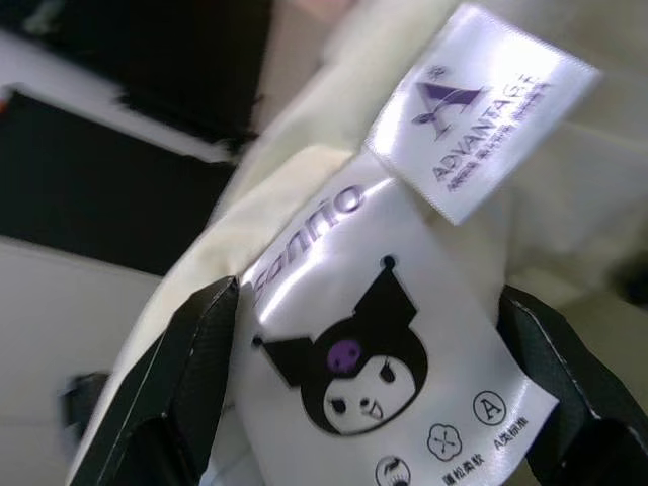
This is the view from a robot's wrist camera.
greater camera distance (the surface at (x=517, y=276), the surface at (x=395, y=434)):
surface at (x=517, y=276)
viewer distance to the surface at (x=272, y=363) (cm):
9.2
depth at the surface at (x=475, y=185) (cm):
7.9
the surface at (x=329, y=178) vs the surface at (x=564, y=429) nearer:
surface at (x=564, y=429)
